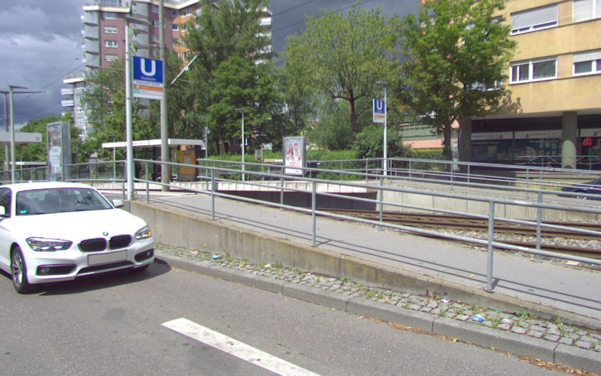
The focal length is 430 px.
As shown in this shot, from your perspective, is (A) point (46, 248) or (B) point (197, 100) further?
(B) point (197, 100)

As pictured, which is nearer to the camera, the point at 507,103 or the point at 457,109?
the point at 457,109

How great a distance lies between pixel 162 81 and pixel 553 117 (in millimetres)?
25286

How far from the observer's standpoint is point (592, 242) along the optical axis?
8.29 m

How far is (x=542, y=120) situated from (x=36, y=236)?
94.3ft

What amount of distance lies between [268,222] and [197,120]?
1771 inches

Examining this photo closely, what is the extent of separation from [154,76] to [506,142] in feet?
83.3

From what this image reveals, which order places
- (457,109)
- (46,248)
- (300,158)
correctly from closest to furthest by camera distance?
1. (46,248)
2. (300,158)
3. (457,109)

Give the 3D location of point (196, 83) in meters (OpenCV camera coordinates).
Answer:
(-12.46, -12.14, 50.98)

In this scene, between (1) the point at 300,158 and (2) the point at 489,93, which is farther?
(2) the point at 489,93

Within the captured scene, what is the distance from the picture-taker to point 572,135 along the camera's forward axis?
23124 mm

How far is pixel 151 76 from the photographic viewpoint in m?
9.83

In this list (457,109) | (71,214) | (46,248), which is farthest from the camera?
(457,109)

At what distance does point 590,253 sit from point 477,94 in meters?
20.7

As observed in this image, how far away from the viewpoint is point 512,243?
823cm

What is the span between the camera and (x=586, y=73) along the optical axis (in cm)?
2182

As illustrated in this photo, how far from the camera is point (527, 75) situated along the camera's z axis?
24134mm

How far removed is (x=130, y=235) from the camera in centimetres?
649

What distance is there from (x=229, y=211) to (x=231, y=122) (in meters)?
41.0

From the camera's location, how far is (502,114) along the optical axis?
980 inches

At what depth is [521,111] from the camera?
2413 centimetres

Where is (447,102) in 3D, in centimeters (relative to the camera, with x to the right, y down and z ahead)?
(866, -489, 2474)

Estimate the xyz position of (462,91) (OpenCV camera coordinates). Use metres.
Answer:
(8.28, -4.80, 21.36)
